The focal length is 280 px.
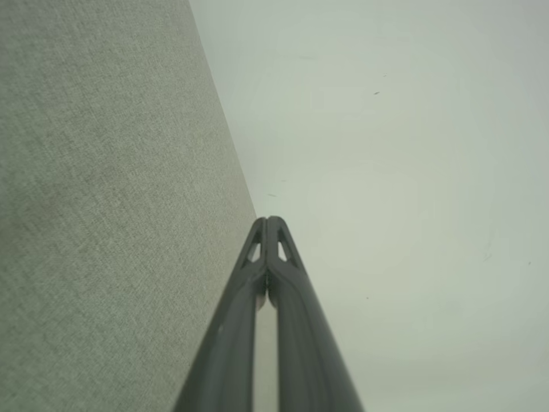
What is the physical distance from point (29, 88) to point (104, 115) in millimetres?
45

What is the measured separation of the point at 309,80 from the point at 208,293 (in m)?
0.431

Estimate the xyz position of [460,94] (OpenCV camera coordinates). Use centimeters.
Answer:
(32.8, -19.6, 49.0)

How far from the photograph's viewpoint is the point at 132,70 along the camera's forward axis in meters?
0.201

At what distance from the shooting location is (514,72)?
0.456m

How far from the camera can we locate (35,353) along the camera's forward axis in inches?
4.37

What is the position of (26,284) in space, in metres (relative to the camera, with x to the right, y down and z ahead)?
(-0.109, 0.034, 0.111)

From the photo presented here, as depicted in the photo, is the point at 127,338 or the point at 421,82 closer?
the point at 127,338

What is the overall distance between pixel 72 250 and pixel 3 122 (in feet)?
0.215

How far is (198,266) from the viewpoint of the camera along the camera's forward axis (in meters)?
0.250

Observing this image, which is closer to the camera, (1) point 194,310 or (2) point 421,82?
(1) point 194,310

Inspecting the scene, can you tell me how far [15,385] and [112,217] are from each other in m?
0.092

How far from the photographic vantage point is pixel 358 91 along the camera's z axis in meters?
0.521

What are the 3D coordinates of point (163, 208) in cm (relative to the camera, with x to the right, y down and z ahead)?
(-8.6, 0.1, 21.2)

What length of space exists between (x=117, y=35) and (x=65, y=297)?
178mm

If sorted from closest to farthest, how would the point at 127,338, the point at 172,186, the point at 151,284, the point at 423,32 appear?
1. the point at 127,338
2. the point at 151,284
3. the point at 172,186
4. the point at 423,32

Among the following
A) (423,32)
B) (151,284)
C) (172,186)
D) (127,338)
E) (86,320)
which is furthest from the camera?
(423,32)

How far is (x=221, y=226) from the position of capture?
31.9 cm

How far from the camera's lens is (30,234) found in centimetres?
11.6

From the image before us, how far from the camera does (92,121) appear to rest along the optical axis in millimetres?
157

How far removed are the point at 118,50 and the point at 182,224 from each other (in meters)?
0.136

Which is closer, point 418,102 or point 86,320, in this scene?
point 86,320

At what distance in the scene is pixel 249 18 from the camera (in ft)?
1.584
